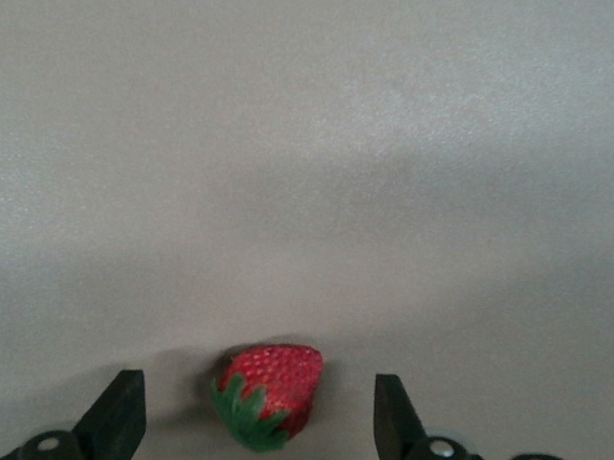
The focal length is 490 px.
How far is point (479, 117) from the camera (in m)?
0.178
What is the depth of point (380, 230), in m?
0.174
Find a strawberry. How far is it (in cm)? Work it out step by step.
Location: (262, 395)
Edge pixels: (248, 446), (275, 345)
Apparent size = √((275 − 248)² + (446 − 345)²) = 105 px
Actual size ≈ 3.2 cm
Depth = focal length × actual size / apparent size = 490 × 3.2 / 105 = 14.9 cm
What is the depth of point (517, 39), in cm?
17.9
